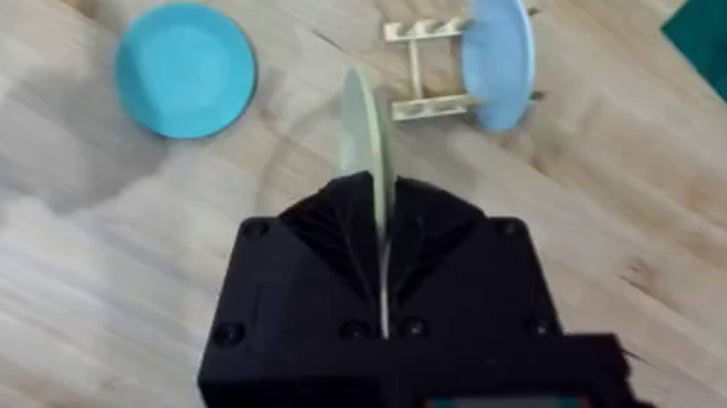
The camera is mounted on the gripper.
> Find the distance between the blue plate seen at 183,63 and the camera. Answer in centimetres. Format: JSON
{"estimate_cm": 43.3}
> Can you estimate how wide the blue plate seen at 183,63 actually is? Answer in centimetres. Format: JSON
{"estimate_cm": 11.5}
